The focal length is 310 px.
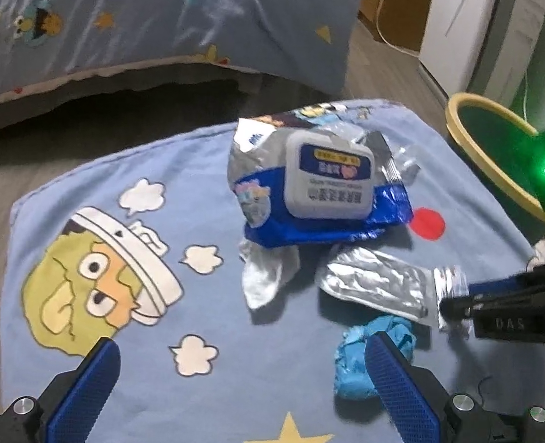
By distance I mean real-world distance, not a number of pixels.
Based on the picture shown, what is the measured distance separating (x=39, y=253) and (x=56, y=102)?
618mm

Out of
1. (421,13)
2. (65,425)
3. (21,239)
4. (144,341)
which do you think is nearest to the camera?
(65,425)

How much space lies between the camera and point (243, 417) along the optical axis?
0.171 m

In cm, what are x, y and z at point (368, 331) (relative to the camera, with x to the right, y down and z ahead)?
(6.5, 7.1, 19.1)

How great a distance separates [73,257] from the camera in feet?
0.764

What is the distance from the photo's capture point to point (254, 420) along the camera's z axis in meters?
0.171

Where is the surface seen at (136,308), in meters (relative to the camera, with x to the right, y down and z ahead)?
(-0.102, 0.064, 0.211)

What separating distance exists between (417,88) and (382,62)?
21.0 cm

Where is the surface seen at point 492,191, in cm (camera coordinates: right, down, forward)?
(26.2, -4.2, 30.4)

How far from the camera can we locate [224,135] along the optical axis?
0.335 metres

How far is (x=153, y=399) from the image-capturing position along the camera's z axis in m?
0.172

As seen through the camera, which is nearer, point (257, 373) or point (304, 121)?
point (257, 373)

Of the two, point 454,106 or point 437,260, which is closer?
point 437,260

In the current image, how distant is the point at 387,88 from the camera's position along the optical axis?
941 mm

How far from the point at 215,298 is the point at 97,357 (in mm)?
141

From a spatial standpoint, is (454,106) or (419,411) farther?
(454,106)

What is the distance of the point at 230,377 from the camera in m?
0.188

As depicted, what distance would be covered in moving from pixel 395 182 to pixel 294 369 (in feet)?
0.594

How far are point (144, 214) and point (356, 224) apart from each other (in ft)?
0.611

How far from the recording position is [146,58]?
51.4cm

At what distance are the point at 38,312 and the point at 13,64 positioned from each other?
688mm

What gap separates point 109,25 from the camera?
462 millimetres

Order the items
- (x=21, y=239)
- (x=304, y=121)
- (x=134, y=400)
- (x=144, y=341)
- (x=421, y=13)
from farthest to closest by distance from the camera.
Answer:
1. (x=421, y=13)
2. (x=304, y=121)
3. (x=21, y=239)
4. (x=144, y=341)
5. (x=134, y=400)
